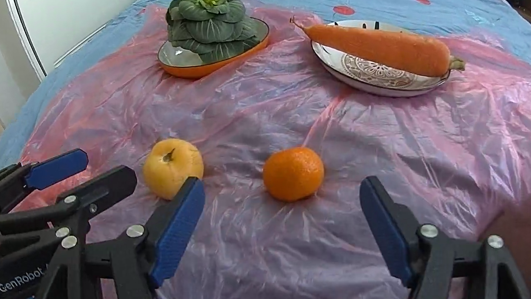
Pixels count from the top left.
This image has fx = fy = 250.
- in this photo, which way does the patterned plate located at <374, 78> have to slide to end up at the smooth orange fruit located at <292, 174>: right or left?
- left
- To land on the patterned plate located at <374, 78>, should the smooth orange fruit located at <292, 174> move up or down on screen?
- up
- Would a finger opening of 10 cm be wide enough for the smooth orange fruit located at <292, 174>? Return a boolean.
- true
